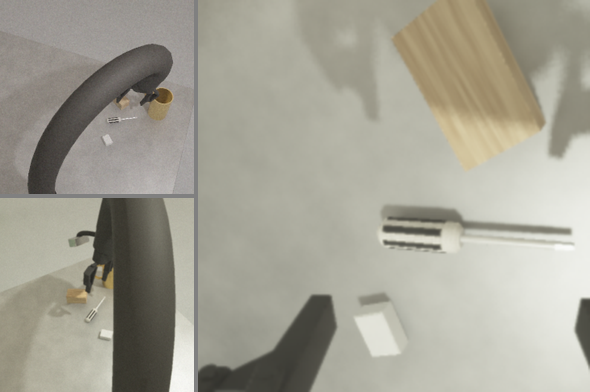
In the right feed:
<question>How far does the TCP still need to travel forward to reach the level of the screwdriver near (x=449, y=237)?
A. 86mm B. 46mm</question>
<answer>A</answer>
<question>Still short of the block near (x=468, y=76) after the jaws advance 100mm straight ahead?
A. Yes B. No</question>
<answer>B</answer>
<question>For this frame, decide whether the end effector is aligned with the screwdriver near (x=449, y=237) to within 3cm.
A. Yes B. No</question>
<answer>A</answer>
